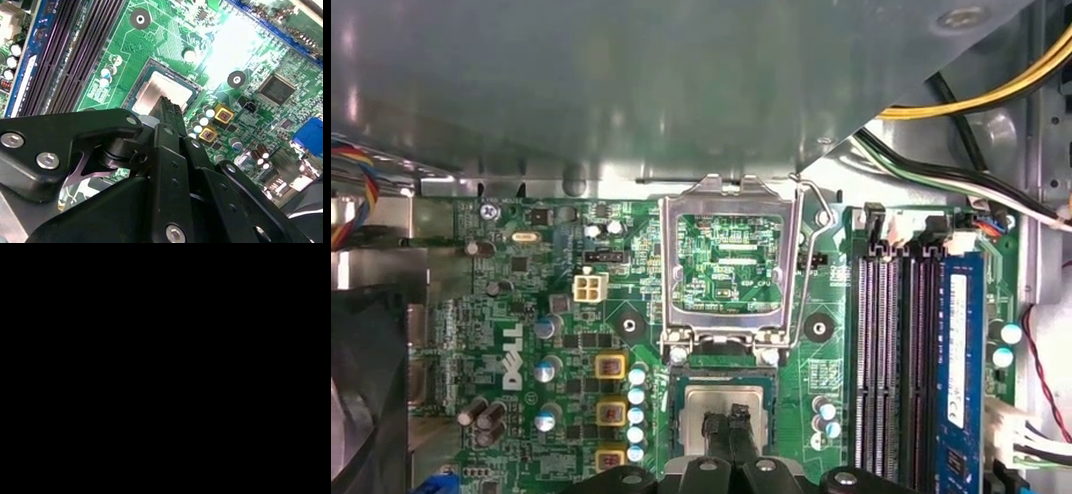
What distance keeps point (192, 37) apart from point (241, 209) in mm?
110

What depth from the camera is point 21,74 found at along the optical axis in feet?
0.444

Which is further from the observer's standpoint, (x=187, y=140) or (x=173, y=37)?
(x=173, y=37)

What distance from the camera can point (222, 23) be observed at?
0.156 meters

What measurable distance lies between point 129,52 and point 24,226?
0.411 ft

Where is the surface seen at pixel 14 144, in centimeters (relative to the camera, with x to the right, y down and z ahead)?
(-4.1, 0.7, 6.7)

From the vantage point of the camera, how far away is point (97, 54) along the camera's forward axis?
159 mm

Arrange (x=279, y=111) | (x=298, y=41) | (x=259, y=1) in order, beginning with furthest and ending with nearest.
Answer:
(x=279, y=111), (x=298, y=41), (x=259, y=1)

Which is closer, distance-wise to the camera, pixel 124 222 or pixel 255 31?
pixel 124 222

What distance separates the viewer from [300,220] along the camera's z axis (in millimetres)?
156

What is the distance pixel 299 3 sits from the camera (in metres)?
0.086

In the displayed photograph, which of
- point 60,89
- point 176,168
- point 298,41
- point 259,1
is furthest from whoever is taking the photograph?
point 60,89

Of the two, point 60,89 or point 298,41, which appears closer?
point 298,41

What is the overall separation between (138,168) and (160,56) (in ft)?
0.277

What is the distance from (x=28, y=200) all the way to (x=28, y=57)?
0.314ft

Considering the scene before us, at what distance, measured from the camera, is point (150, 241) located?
6.0 cm

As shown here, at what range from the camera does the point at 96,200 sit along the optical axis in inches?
2.71

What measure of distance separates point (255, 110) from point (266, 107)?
0.017 m

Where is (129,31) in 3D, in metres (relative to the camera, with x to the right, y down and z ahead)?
(-0.020, -0.056, 0.155)

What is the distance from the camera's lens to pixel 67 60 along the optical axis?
157mm

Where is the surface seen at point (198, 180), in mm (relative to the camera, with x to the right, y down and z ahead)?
(15, 23, 99)

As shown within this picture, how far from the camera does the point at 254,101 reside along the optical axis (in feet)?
0.592

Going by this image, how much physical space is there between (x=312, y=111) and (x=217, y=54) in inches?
3.36
